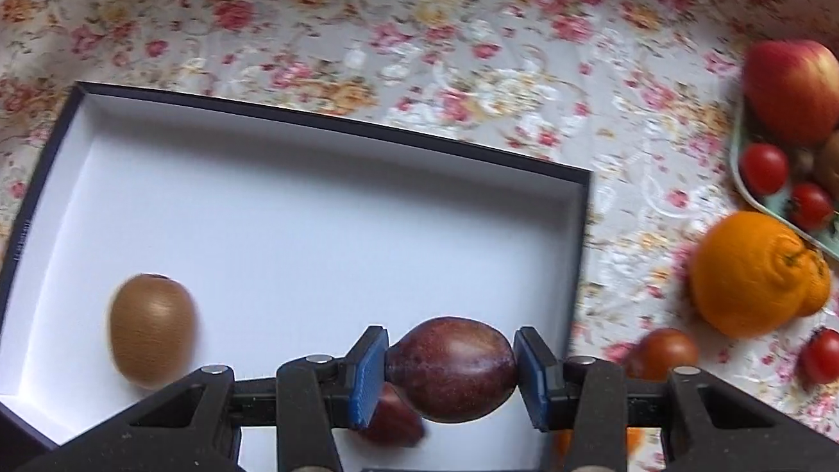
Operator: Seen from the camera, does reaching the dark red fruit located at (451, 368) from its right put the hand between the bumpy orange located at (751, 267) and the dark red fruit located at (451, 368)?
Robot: Yes.
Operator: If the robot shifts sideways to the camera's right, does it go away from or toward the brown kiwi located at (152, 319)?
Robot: Away from.
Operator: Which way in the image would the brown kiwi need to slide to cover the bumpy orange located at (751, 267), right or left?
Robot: Right.
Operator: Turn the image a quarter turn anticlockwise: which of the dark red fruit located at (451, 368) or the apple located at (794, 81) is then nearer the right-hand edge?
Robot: The dark red fruit.
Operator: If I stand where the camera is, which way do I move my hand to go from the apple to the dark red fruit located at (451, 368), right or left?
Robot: Left.
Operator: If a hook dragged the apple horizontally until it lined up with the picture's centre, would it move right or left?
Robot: Left.
